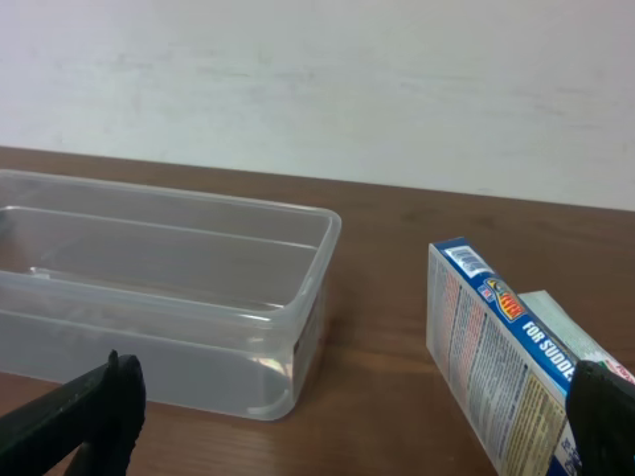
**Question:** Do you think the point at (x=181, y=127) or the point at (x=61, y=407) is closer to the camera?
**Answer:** The point at (x=61, y=407)

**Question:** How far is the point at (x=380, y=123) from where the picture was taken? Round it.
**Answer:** Around 22 inches

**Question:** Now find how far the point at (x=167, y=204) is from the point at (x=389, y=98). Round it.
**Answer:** Around 13 inches

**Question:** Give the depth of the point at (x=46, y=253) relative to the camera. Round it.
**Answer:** Around 16 inches

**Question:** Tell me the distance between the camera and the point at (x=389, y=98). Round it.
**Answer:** Around 22 inches

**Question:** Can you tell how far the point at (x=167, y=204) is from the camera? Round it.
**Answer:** Around 14 inches

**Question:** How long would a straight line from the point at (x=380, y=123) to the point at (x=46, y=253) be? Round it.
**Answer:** Around 16 inches

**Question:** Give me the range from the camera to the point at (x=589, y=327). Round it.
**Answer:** Around 14 inches

